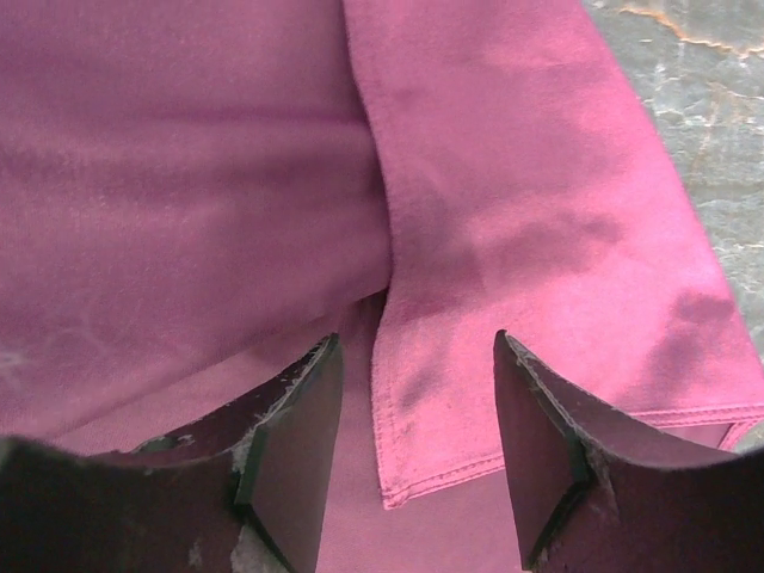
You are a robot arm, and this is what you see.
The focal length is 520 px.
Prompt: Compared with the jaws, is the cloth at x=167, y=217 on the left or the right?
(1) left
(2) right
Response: (1)

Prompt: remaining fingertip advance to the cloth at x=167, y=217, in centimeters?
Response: 1.6 centimeters

